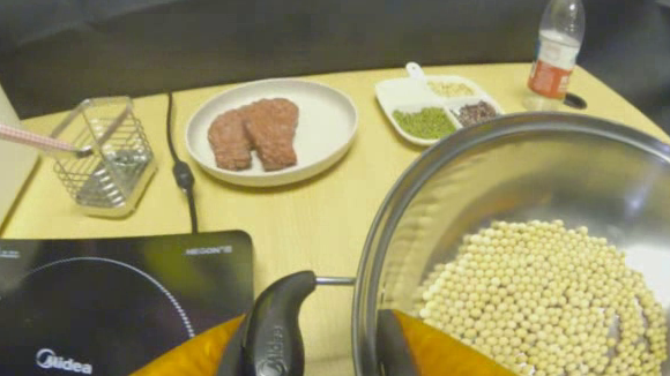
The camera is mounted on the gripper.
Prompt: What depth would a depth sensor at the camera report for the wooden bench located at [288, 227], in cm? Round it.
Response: 36 centimetres.

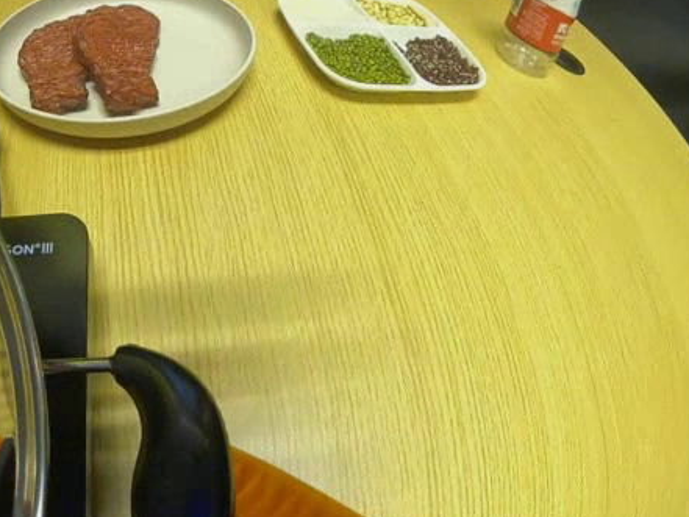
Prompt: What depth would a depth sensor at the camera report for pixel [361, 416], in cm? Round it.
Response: 24 centimetres.

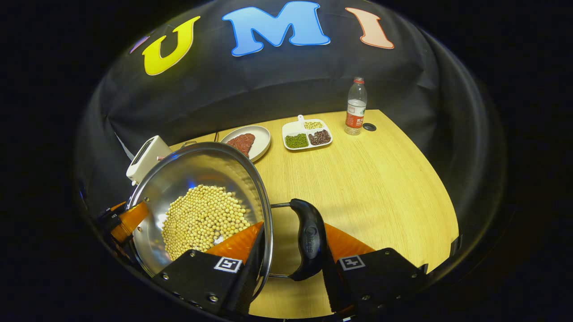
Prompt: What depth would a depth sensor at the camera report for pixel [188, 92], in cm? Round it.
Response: 41 centimetres.

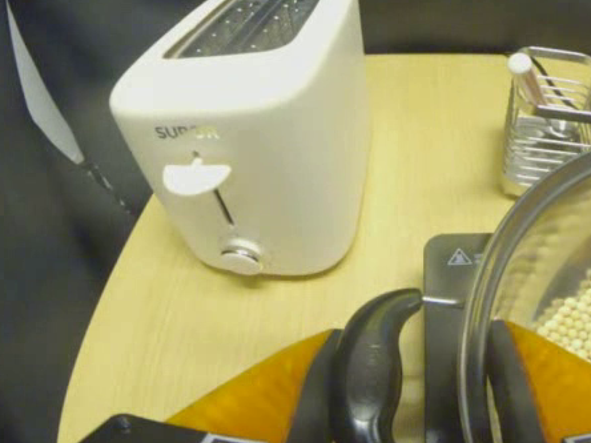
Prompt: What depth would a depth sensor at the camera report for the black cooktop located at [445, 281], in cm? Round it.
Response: 24 centimetres.

